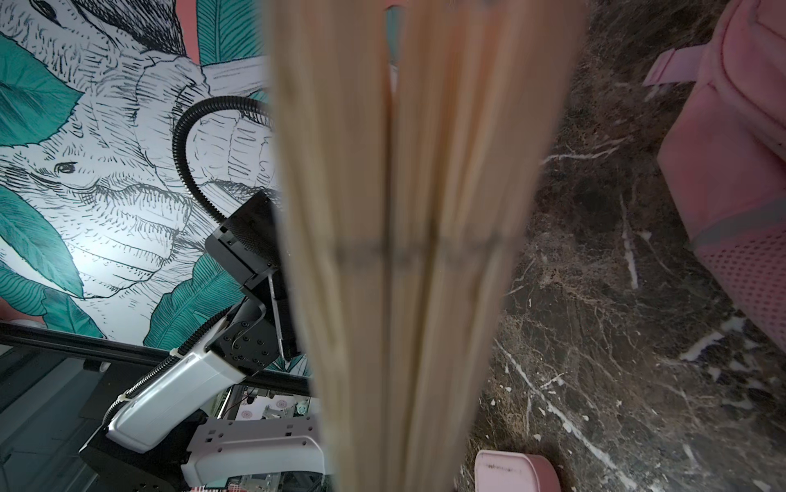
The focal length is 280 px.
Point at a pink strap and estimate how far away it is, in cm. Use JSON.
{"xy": [675, 67], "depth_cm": 23.6}
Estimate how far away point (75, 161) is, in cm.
49.9
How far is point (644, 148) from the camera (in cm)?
24.2
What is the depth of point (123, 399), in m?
0.308
